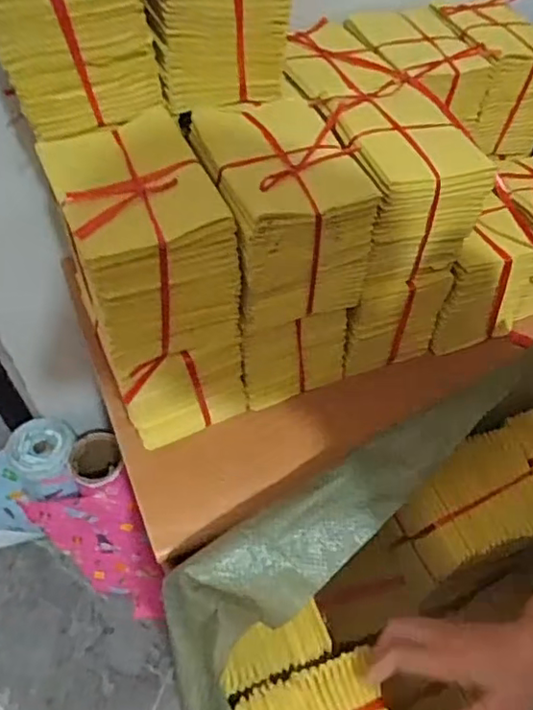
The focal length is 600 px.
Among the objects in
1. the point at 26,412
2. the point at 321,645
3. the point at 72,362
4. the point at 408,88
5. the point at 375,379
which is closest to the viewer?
the point at 321,645

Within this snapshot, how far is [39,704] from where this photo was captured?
1.19 m

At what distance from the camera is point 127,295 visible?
48.5 centimetres

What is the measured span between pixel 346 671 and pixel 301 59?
61.6 cm

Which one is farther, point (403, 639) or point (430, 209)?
point (430, 209)

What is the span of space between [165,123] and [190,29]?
0.08 meters

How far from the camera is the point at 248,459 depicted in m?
0.65

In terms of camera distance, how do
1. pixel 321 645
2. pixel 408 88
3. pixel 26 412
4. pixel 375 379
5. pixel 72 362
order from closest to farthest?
pixel 321 645 < pixel 408 88 < pixel 375 379 < pixel 72 362 < pixel 26 412

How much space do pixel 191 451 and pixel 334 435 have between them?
6.17 inches

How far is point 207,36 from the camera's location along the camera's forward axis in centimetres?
52.5

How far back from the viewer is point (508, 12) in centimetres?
77.4

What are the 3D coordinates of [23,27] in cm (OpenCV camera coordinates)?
(-18.6, -25.2, 46.9)

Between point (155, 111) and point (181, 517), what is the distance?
387 mm

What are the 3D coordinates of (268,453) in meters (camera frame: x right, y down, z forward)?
(0.003, 0.107, 0.650)

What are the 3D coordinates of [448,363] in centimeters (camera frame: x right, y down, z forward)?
(22.2, 1.0, 71.4)

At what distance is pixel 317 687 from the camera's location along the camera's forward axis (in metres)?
0.50

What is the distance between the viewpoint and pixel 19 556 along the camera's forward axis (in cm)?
135.7

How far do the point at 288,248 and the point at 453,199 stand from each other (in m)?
0.17

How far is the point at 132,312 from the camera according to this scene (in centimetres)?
50.1

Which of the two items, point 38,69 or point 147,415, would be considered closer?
point 38,69

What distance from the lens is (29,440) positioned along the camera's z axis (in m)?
1.03

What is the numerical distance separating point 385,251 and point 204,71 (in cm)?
23.5

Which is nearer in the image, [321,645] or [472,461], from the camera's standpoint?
[321,645]
